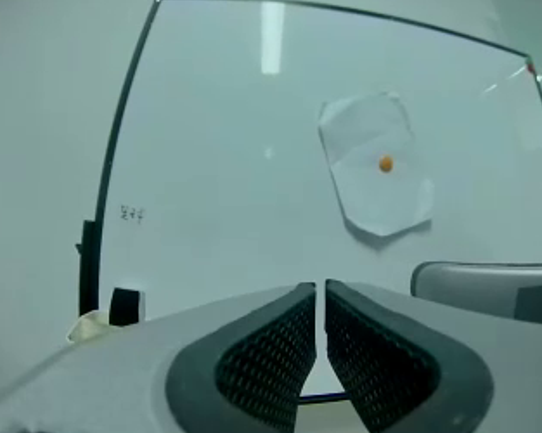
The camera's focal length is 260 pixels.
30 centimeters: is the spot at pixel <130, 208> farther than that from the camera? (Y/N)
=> Y
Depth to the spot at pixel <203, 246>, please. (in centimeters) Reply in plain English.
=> The spot at pixel <203, 246> has a depth from the camera of 49.1 centimeters.
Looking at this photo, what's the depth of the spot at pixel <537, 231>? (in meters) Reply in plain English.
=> From the viewpoint of this photo, the spot at pixel <537, 231> is 0.492 meters away.
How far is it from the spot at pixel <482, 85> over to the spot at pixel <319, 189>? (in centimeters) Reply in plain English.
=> distance from the spot at pixel <482, 85> to the spot at pixel <319, 189> is roughly 55.8 centimeters
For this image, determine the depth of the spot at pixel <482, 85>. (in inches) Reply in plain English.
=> In camera coordinates, the spot at pixel <482, 85> has a depth of 20.0 inches.
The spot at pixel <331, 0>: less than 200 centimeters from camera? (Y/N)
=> Y
